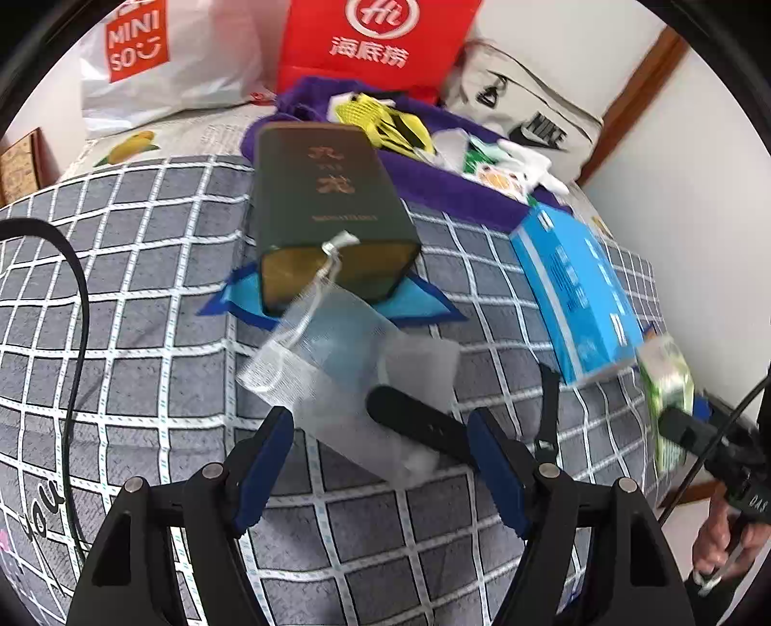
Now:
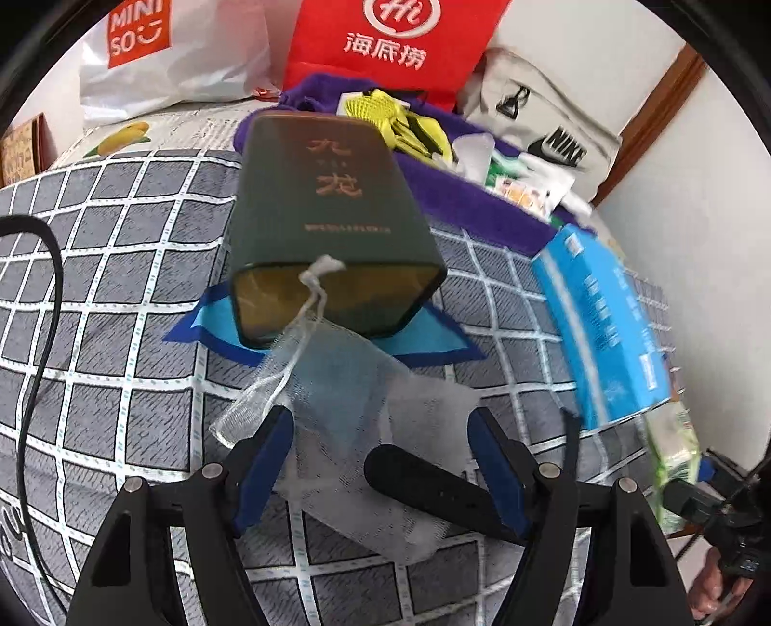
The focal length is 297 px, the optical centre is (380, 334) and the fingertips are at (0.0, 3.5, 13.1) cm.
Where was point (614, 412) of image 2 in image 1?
[588, 366]
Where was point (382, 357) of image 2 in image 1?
[379, 319]
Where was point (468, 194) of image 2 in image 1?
[448, 182]
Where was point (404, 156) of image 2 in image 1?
[389, 153]
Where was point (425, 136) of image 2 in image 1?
[408, 132]
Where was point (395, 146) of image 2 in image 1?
[380, 145]
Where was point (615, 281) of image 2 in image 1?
[587, 251]
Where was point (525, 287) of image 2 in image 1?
[502, 260]
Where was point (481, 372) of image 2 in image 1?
[462, 331]
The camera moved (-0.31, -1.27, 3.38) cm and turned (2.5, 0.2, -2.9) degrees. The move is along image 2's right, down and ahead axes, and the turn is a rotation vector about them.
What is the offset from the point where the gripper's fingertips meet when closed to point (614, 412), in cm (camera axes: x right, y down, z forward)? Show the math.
Same point in image 1: (588, 366)
Lens distortion: too large to triangulate
Estimated depth ≈ 14.7 cm
Right of the camera ≈ 15.7 cm
Down from the camera ≈ 5.2 cm
Offset = (right, down, depth) - fingertips = (15.7, 5.2, 14.7) - (0.0, 3.5, 13.1) = (15.7, 1.7, 1.6) cm
Is that point where the fingertips would close? no
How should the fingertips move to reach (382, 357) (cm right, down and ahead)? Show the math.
Same point in image 1: (379, 319)
Lens distortion: small
With the camera's turn undone = (379, 319) rotated by (-2.5, -0.2, 2.9) degrees = (378, 332)
Parallax in y = 332 - 357 = -25 px
Pixels from centre = 332 - 334 = -2 px
Depth = (focal length × move down - pixels from centre × move ahead) / parallax = (297 × (-1.27) - (-2) × 3.38) / (-25) = (-377.19 - (-6.76)) / (-25) = -370.43 / (-25) = 14.8 cm
Right of the camera = (x - centre x) × depth / focal length = (382 - 380) × 14.8 / 297 = 0.1 cm
Down from the camera = (y - centre y) × depth / focal length = (357 - 334) × 14.8 / 297 = 1.1 cm
Offset = (right, down, depth) - fingertips = (0.1, 1.1, 14.8) - (0.0, 3.5, 13.1) = (0.1, -2.4, 1.7) cm
Is that point where the fingertips would close? no
